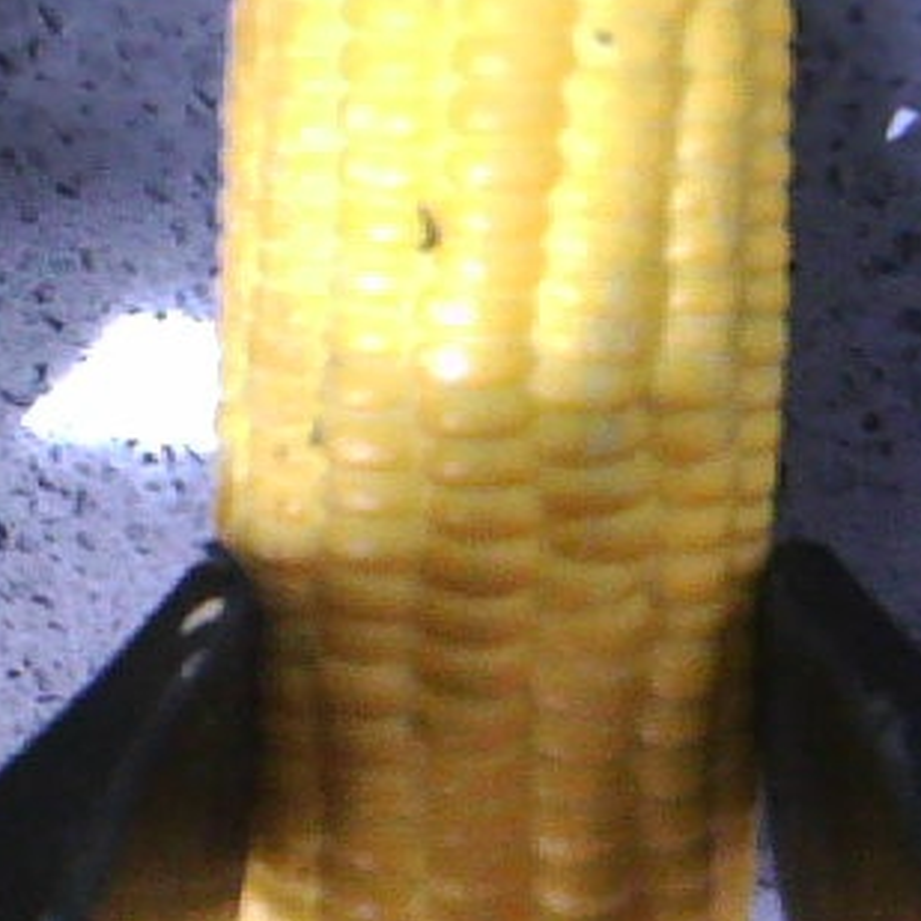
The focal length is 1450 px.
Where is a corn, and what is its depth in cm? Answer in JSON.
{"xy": [502, 281], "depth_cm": 10.0}
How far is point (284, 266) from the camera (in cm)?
10.5
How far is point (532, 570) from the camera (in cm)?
10.2
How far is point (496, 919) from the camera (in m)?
0.105
